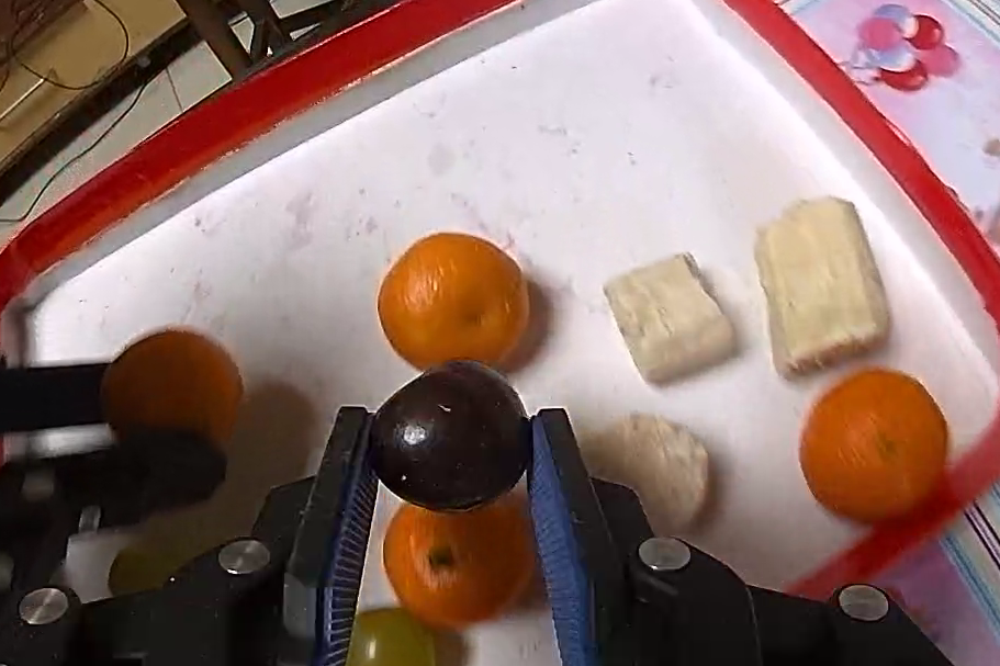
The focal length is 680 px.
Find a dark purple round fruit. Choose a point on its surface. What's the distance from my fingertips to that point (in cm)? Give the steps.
Where the fingertips would meet: pixel (452, 440), depth ≈ 12.9 cm
Dark purple round fruit: pixel (454, 450), depth ≈ 10.9 cm
Ahead = object depth − fingertip depth = 10.9 − 12.9 = -2.0 cm
Right of the fingertips ≈ 0.0 cm
Down from the fingertips ≈ -0.4 cm
Straight-line distance = √(ahead² + right² + down²) = √((-2.0)² + 0.0² + (-0.4)²) = 2.0 cm
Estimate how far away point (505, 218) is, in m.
0.199
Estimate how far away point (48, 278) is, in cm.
23.3
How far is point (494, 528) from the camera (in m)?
0.138
